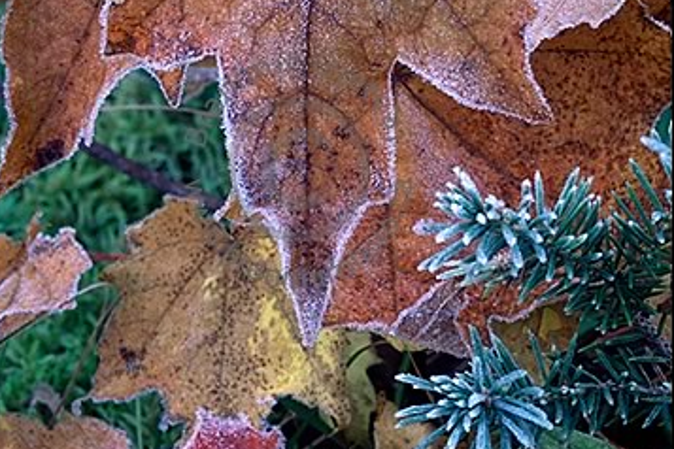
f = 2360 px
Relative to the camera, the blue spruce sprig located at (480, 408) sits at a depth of 434 millimetres.
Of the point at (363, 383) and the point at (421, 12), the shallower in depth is the point at (421, 12).
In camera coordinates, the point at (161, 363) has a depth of 531 millimetres.
